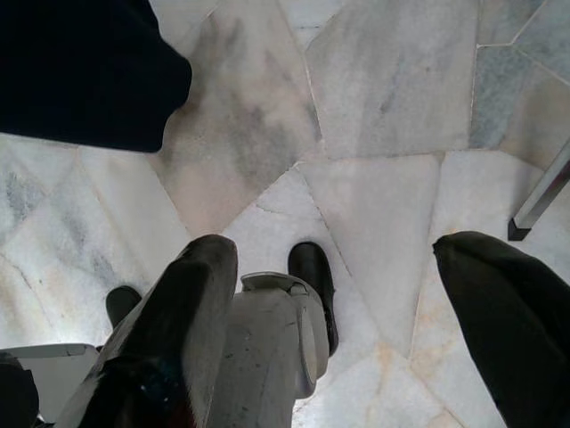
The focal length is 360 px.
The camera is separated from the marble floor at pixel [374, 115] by 60.2 cm.
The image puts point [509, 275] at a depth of 7.0 cm.
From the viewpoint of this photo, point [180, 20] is 64.6 cm away.
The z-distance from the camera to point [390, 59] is 59.5 cm.
